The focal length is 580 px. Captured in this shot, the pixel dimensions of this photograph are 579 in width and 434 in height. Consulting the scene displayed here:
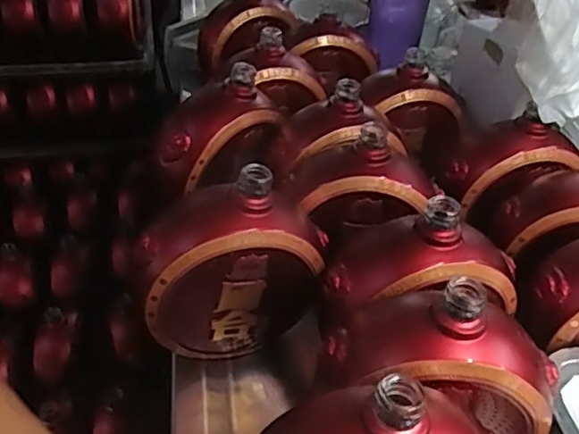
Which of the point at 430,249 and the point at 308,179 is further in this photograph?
the point at 308,179

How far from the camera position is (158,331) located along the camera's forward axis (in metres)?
0.41

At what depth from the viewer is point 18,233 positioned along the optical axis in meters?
1.00

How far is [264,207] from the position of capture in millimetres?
386

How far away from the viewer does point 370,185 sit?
0.45 meters

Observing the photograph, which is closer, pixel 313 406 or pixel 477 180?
pixel 313 406

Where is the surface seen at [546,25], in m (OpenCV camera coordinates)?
(0.209, -0.156, 0.475)

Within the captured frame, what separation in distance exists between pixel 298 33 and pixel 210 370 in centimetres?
41.1

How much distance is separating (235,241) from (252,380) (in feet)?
0.51

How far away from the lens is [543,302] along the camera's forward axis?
40.8 centimetres

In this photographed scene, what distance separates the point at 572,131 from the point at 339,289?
0.40m

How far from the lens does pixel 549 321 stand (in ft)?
1.33

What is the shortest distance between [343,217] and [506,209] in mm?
136

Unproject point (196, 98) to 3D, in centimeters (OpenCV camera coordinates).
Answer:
(-8.4, -10.7, 52.7)

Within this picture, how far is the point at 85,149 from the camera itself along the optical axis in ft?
3.78

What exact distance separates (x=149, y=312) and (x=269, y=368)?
12.5 cm

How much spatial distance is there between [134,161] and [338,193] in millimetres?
818

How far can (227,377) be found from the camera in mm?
462

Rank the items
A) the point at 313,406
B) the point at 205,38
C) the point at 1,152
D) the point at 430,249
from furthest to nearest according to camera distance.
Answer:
the point at 1,152 > the point at 205,38 > the point at 430,249 > the point at 313,406

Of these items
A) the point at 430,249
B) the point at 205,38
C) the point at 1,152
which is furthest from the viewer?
the point at 1,152

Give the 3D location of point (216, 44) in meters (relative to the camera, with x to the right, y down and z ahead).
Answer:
(-0.093, -0.220, 0.743)

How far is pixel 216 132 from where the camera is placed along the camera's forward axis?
1.620 ft

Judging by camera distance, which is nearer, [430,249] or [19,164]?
[430,249]
